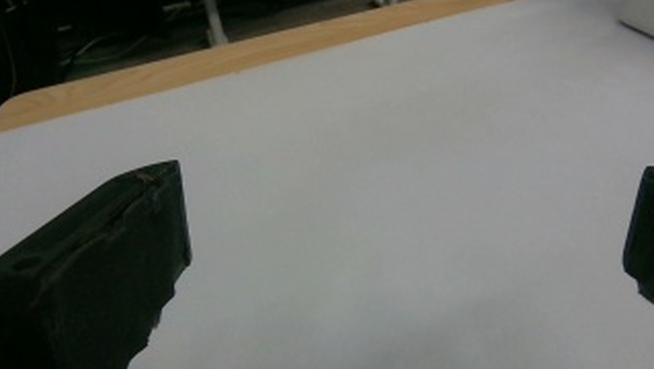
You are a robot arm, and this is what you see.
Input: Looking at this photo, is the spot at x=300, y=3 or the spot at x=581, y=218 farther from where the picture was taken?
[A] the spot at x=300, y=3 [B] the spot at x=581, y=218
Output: [A]
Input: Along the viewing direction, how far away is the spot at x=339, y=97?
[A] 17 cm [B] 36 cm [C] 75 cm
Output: [B]
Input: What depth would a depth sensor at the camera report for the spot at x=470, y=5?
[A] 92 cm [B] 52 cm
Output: [B]
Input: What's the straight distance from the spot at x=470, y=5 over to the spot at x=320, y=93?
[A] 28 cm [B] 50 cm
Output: [A]
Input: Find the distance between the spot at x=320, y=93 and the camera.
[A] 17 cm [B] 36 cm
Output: [B]
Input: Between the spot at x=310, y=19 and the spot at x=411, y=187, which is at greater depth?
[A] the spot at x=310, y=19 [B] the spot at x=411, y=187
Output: [A]
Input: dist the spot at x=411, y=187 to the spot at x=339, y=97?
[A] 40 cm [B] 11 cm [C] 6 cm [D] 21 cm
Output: [B]
